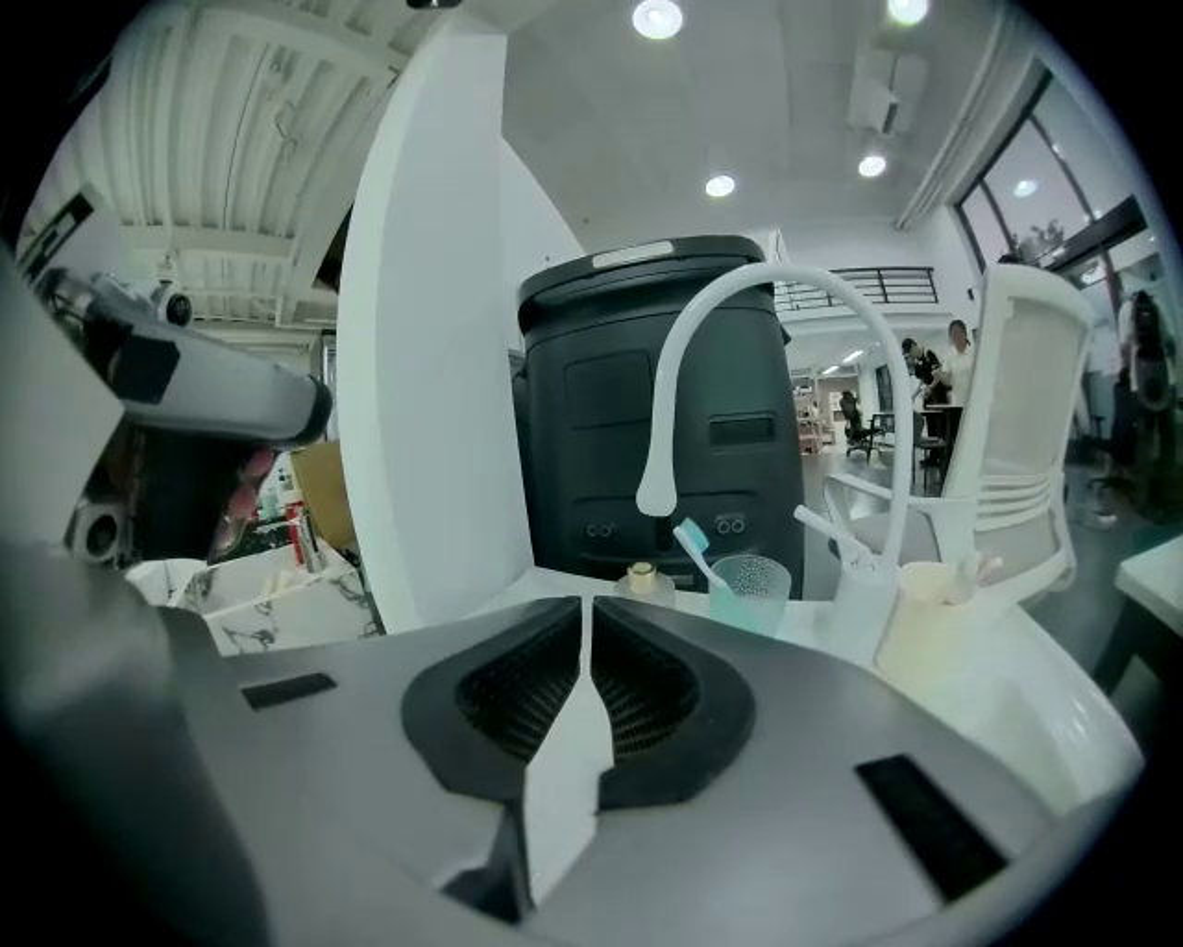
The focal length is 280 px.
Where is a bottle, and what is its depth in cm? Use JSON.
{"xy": [642, 583], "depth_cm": 27.3}
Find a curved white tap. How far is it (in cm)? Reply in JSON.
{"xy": [655, 494], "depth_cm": 19.4}
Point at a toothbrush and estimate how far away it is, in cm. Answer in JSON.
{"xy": [688, 533], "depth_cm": 20.5}
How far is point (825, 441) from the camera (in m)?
4.429
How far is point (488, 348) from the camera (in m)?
0.444
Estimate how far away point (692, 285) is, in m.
0.422
